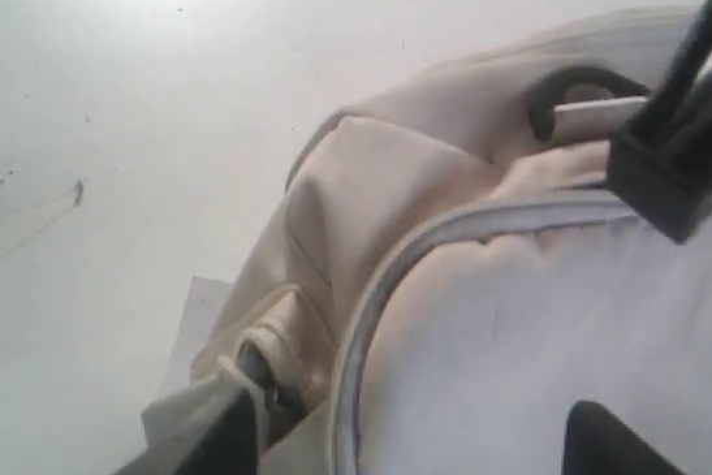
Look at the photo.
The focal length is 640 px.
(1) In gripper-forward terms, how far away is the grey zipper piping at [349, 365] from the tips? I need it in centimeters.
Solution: 3.9
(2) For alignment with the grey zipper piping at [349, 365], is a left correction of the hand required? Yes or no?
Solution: yes
